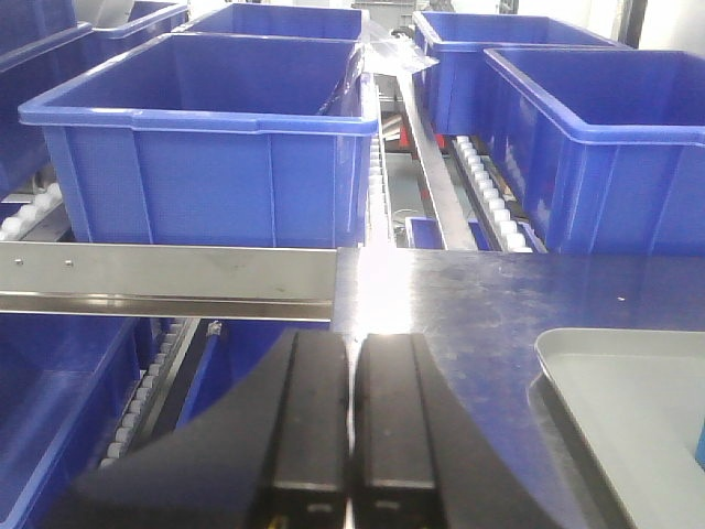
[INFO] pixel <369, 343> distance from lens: 0.111 metres
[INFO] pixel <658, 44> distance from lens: 1.235 metres
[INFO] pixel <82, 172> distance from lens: 0.561 metres
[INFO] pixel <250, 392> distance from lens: 0.091 metres
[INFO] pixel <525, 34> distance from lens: 1.354 metres
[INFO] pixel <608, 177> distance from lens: 0.557 metres
